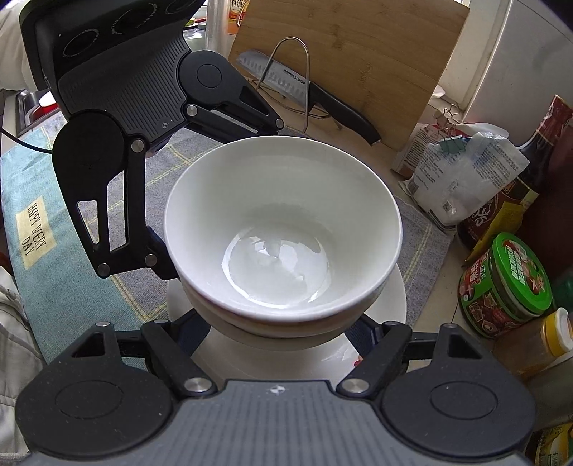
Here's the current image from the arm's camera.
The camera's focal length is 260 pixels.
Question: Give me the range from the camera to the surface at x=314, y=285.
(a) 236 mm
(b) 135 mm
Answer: b

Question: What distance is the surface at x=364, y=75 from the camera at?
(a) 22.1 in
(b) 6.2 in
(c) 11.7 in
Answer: c

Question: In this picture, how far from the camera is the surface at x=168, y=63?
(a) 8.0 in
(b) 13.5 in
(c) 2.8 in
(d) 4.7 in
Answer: d

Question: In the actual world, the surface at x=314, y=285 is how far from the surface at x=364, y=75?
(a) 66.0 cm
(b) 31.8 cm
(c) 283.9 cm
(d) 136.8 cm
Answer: b

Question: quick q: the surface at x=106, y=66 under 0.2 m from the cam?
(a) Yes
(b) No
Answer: a

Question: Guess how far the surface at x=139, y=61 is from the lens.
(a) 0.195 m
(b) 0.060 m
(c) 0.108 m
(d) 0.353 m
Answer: c

